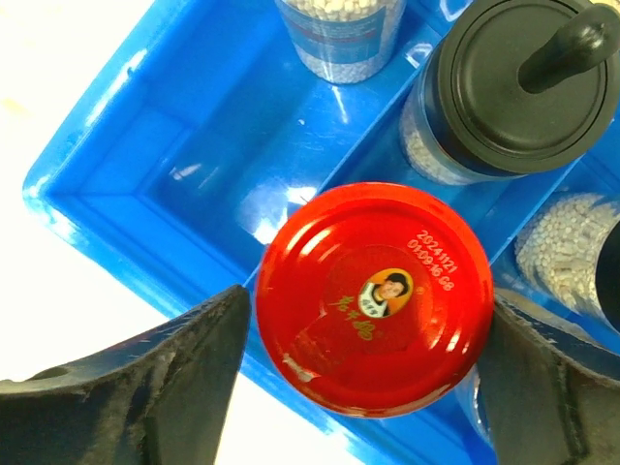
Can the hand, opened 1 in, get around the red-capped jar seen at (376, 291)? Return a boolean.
false

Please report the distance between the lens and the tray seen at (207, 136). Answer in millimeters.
239 mm

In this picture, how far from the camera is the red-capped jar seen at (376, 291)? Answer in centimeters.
11.2 cm

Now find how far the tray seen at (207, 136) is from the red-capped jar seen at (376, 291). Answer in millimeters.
174 mm

